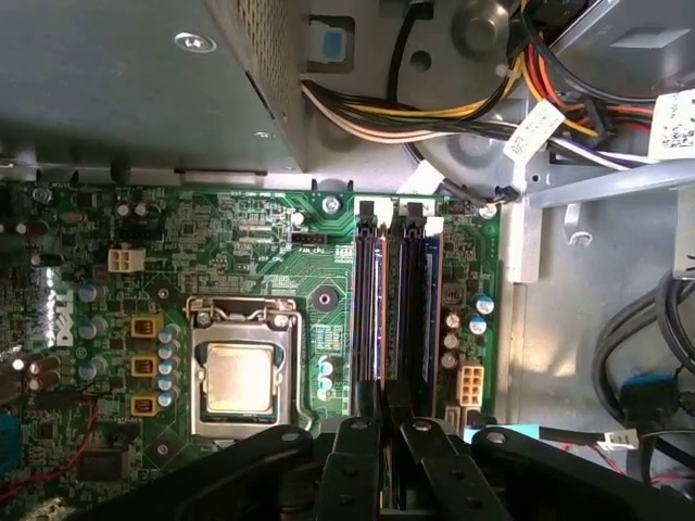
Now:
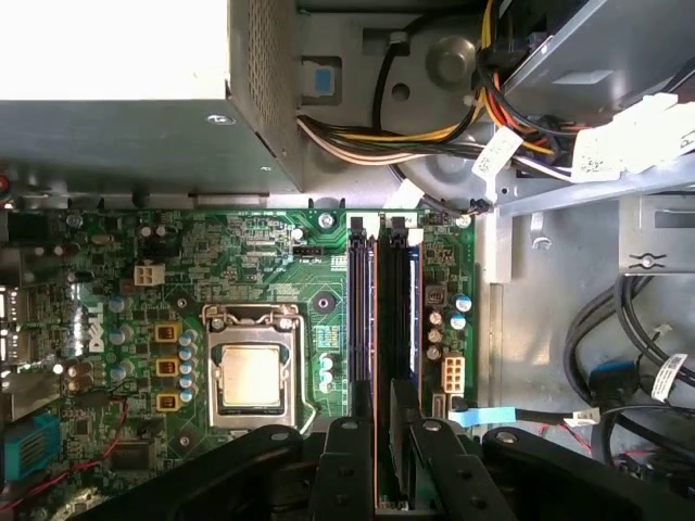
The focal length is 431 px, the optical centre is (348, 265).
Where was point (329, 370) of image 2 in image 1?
[329, 376]
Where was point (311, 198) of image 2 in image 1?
[314, 178]
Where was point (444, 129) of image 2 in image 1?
[470, 105]
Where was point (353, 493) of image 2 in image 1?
on the gripper
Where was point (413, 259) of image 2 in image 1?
[430, 252]
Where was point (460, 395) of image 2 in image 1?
[477, 409]
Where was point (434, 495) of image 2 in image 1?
on the gripper
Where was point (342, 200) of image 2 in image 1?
[350, 182]
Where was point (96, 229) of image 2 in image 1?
[67, 206]
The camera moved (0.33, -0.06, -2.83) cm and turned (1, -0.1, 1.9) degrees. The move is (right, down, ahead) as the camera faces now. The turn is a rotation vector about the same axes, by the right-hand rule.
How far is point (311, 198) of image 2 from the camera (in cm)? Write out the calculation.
In image 1: (314, 178)
Lens distortion: small
With the camera's turn undone = (314, 178) rotated by (-1, 0.1, -1.9) degrees = (312, 187)
Shift in y = 187 - 198 = -11 px
Pixels from centre = 187 - 265 = -78 px
Depth = (focal length · move down - pixels from centre · move ahead) / shift = (431 · (-0.06) - (-78) · (-2.83)) / (-11) = (-25.86 - 220.74) / (-11) = -246.6 / (-11) = 22.4 cm
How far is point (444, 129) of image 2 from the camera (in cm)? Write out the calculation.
In image 1: (470, 105)
Lens distortion: small
With the camera's turn undone = (470, 105) rotated by (-1, 0.1, -1.9) degrees = (465, 109)
Shift in x = 465 - 444 = 21 px
Pixels from centre = 465 - 348 = 117 px
Depth = (focal length · move right - pixels from centre · move ahead) / shift = (431 · 0.33 - 117 · (-2.83)) / 21 = (142.23 - (-331.11)) / 21 = 473.34 / 21 = 22.5 cm
